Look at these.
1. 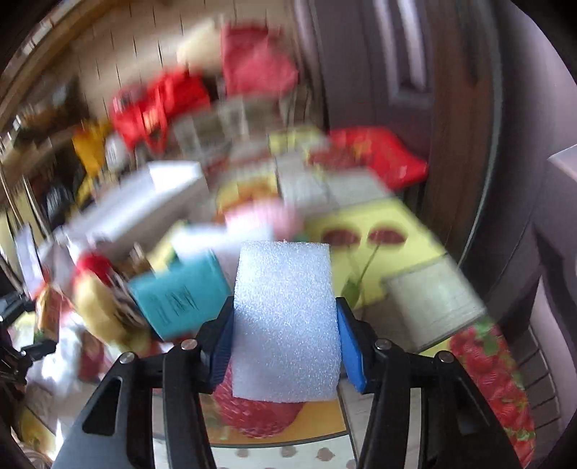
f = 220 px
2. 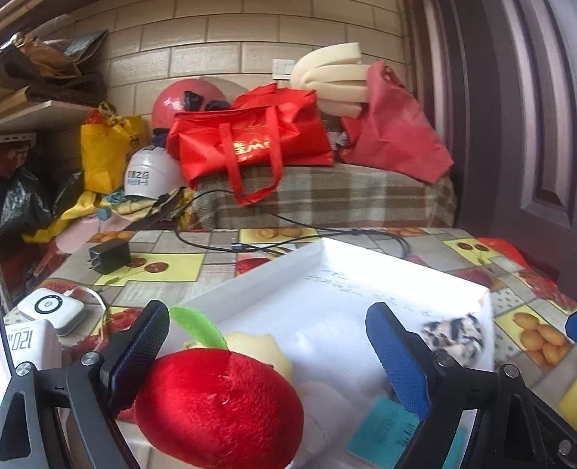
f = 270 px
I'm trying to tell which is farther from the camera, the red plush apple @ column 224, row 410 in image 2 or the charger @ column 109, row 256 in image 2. the charger
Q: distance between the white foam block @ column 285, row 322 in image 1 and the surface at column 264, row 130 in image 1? 72.9 centimeters
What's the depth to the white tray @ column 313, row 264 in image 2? 36.5 centimeters
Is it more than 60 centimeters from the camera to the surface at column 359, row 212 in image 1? nope
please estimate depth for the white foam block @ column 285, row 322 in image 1 10.3 centimeters
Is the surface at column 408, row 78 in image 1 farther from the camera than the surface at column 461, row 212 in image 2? nope
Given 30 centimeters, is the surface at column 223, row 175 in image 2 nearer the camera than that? nope
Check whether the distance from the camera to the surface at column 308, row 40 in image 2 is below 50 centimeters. nope
